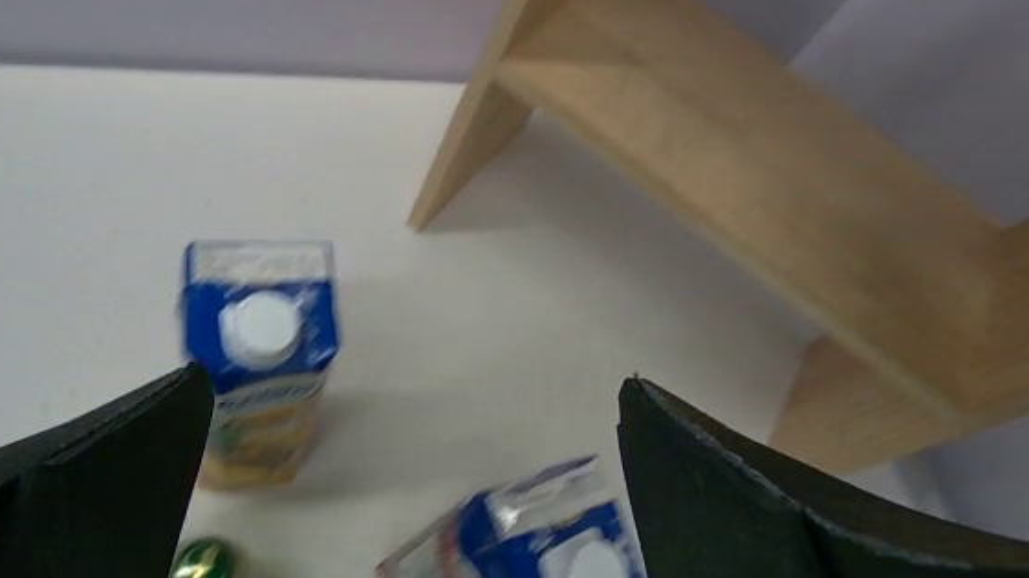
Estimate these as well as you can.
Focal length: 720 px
(1) Guess how far the cap at <257, 326> is from the lens.
Options: 0.31 m | 0.16 m
Solution: 0.31 m
(2) Give me the width of the cap at <257, 326>, please.
Options: 0.01 m | 0.07 m | 0.04 m | 0.02 m
Solution: 0.04 m
